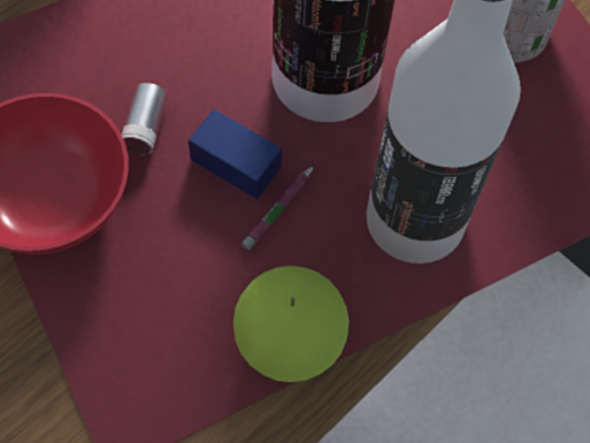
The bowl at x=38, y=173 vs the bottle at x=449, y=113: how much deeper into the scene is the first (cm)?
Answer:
20 cm
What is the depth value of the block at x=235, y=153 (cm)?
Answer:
77 cm
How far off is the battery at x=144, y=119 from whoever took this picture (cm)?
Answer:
79 cm
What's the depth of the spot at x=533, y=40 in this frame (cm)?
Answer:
82 cm
